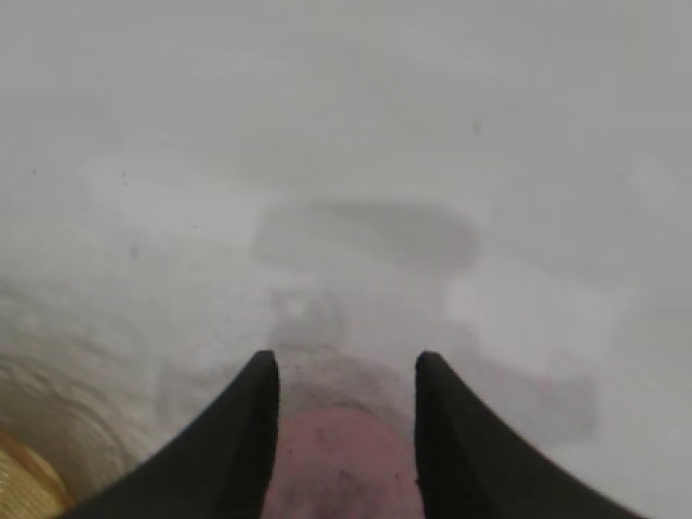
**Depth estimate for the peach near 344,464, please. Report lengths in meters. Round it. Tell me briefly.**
Somewhere near 0.23 m.

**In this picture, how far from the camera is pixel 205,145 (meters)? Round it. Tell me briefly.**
I'd estimate 0.24 m.

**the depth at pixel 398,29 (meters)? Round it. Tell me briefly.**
It's roughly 0.24 m from the lens.

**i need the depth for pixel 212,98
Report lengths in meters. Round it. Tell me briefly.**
Looks like 0.24 m.

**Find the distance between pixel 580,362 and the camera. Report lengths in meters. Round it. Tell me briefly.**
0.23 m from the camera.

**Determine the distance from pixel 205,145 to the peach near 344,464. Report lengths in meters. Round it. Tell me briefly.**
Roughly 0.15 m.

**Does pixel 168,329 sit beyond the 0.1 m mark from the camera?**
Yes

